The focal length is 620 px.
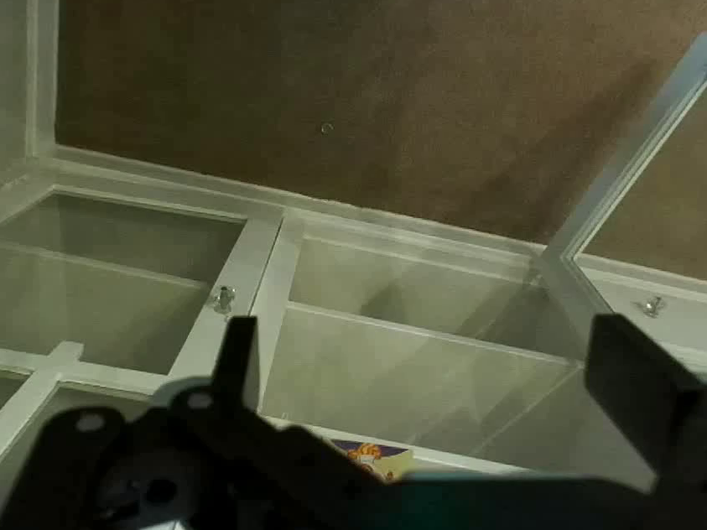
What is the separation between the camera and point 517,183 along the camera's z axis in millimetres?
1258

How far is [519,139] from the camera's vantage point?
4.005 ft

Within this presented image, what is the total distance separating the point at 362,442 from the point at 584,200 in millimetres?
715

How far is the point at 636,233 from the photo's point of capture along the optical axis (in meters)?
1.149

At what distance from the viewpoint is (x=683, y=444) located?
99mm

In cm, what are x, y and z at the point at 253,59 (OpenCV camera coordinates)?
(-19.0, -39.0, 115.3)

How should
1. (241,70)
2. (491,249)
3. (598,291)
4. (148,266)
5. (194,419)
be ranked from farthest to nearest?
1. (491,249)
2. (241,70)
3. (598,291)
4. (148,266)
5. (194,419)

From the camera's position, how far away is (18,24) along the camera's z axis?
3.431 ft

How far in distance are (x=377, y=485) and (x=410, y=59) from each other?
1148 millimetres

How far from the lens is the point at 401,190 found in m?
1.265

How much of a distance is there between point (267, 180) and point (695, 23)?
2.740 feet

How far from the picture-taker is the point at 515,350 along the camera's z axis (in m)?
0.959

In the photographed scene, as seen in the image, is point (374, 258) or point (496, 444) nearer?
point (496, 444)

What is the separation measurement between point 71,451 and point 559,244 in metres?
1.190

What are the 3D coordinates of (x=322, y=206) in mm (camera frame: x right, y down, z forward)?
(-65, -120, 1257)

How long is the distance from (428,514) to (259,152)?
1.196 metres

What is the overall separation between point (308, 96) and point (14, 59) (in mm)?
534

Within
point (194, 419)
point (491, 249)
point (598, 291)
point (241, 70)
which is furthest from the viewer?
point (491, 249)

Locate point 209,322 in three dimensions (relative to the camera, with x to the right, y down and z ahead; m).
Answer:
(-0.180, 0.071, 0.755)

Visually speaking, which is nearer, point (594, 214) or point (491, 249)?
point (594, 214)

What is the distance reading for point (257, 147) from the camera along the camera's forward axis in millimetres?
1225

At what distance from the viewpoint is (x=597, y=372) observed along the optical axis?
0.161 metres
